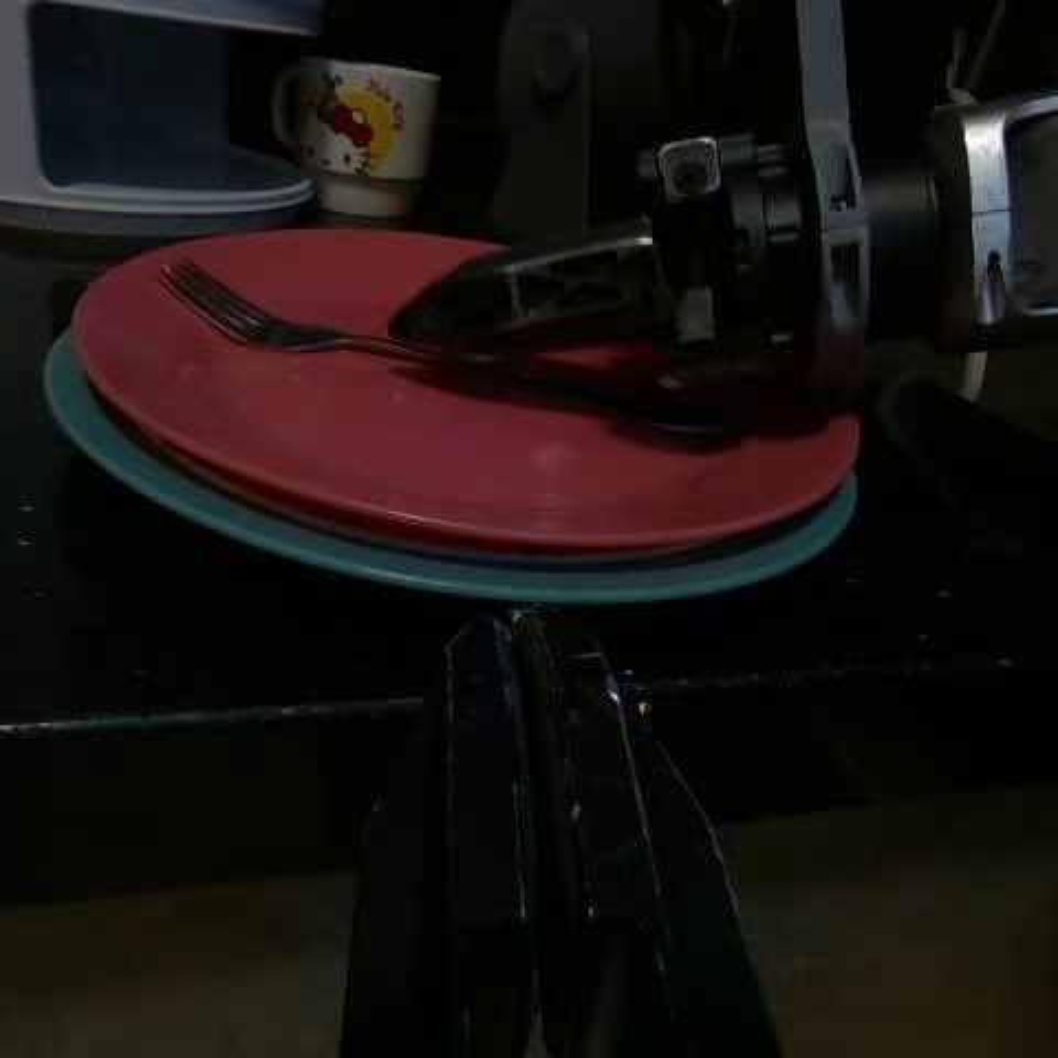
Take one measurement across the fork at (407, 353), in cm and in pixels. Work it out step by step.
Physical size: about 16.6 cm
Edge pixels: (166, 287), (696, 433)
Size in pixels = sqrt((696 - 166)^2 + (433 - 287)^2) = 550 px
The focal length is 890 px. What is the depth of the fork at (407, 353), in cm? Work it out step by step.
Distance = focal length * physical size / size in pixels = 890 * 16.6 / 550 = 26.9 cm
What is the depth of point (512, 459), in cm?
24.0
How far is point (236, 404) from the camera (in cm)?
23.7
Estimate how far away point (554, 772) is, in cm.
7.9
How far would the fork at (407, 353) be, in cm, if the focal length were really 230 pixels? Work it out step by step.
Distance = focal length * physical size / size in pixels = 230 * 16.6 / 550 = 6.9 cm
